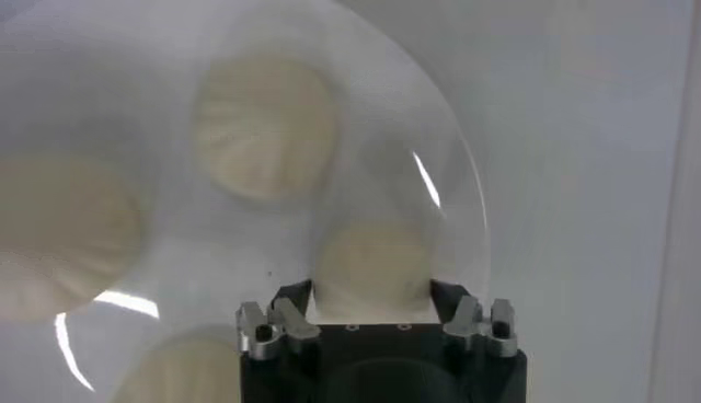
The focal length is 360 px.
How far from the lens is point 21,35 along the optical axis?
0.535ft

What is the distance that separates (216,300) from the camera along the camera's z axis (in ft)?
0.698

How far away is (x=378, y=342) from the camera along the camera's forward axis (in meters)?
0.150

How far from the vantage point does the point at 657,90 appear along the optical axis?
0.307 meters

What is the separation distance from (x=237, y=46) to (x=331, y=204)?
10.5 cm

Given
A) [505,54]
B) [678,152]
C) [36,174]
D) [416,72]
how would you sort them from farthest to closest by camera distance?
[678,152], [505,54], [416,72], [36,174]

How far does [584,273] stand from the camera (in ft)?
0.975

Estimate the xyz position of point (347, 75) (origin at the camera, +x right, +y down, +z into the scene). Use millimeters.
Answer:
(-3, -80, 217)

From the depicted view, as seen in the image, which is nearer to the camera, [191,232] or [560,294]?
[191,232]

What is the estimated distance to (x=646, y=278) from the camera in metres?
0.317

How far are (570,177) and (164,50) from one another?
296mm

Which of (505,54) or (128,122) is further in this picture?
(505,54)

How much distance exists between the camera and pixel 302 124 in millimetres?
215

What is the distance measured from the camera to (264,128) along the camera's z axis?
0.209 m

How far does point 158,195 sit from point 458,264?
0.190 metres

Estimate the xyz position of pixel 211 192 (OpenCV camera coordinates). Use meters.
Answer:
(-0.082, -0.009, 0.208)

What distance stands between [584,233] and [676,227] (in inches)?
3.92

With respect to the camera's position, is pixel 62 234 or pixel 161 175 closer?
pixel 62 234

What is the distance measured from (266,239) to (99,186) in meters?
0.091

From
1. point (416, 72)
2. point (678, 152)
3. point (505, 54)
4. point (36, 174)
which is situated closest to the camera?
point (36, 174)

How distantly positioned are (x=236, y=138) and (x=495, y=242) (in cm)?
19.6

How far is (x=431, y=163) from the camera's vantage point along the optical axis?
0.233m

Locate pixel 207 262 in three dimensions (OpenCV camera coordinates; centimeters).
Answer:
(-8.5, 3.2, 21.0)
